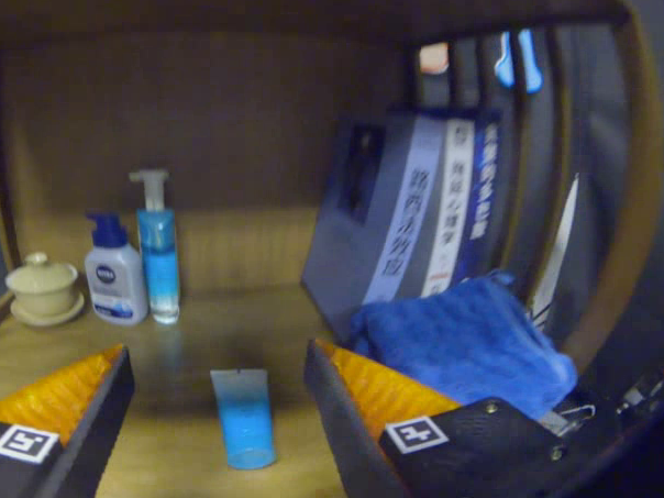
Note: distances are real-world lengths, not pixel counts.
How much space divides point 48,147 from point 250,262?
30.5 cm

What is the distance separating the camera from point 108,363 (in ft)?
0.371

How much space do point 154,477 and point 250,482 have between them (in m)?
0.065

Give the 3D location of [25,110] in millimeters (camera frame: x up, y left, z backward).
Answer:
(181, 339, -270)

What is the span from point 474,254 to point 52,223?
485 millimetres

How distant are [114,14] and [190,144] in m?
0.193

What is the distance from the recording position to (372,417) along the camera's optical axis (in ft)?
0.328

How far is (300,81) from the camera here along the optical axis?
1.291 ft

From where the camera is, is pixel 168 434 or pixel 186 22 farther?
pixel 186 22

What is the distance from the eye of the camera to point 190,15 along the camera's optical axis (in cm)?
26.9

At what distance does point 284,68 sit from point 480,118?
23.8 centimetres

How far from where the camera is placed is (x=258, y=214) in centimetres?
44.1

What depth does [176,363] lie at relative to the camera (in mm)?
305

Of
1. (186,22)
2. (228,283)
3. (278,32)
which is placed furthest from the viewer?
(228,283)

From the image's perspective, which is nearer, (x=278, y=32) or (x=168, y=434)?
(x=168, y=434)

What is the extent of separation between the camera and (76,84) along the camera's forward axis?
287 millimetres

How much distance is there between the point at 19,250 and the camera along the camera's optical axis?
0.331m

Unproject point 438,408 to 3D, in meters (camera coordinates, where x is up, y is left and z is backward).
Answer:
(-0.057, -0.038, -0.101)

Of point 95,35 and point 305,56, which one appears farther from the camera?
point 305,56

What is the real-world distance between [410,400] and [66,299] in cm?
36.7

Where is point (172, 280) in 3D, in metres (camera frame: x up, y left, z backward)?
(-0.042, 0.169, -0.359)

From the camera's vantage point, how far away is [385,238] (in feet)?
1.075

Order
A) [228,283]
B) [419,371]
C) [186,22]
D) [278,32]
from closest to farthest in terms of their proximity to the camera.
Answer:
[419,371] → [186,22] → [278,32] → [228,283]
